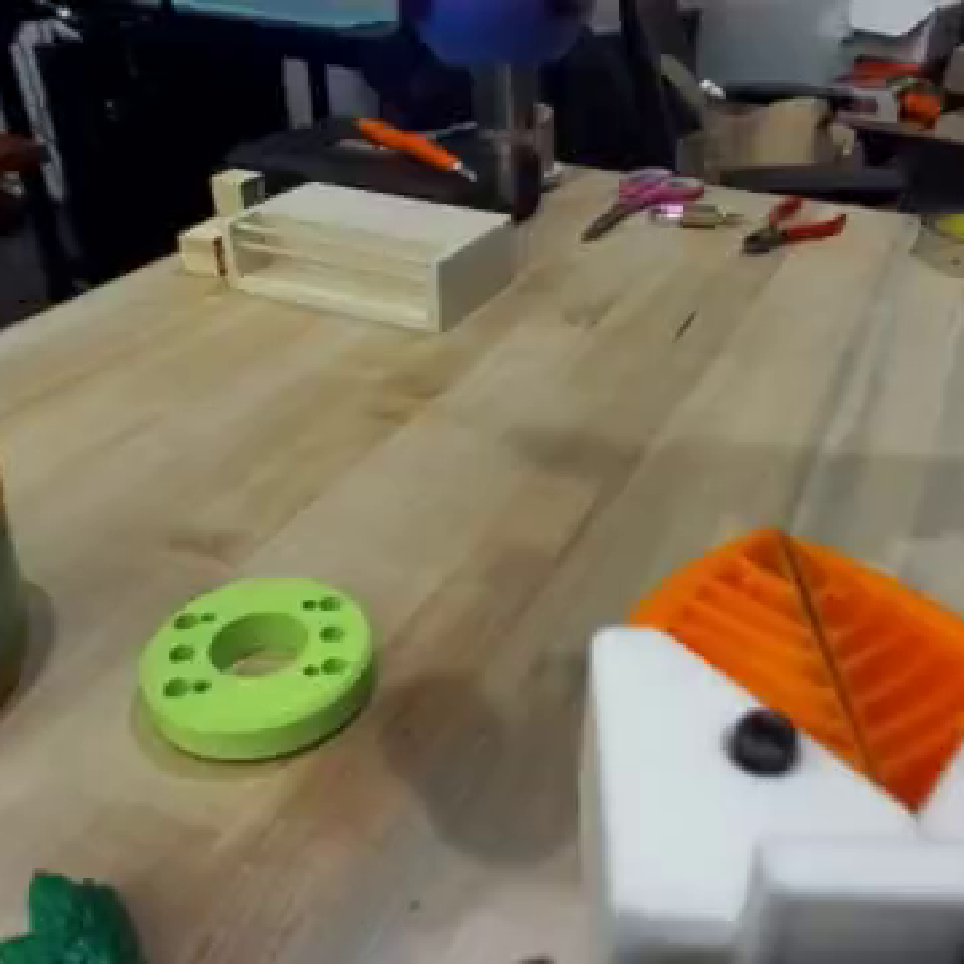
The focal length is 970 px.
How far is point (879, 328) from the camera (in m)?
0.700
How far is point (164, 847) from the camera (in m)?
0.329
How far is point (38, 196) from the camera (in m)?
2.463
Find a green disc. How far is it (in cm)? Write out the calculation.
Location: (253, 665)
Endpoints: (140, 669), (370, 669)
Size in the image = 370 − 140 = 230 px
Actual size ≈ 8.7 cm
Depth = focal length × actual size ÷ size in the image = 970 × 8.7 ÷ 230 = 36.7 cm
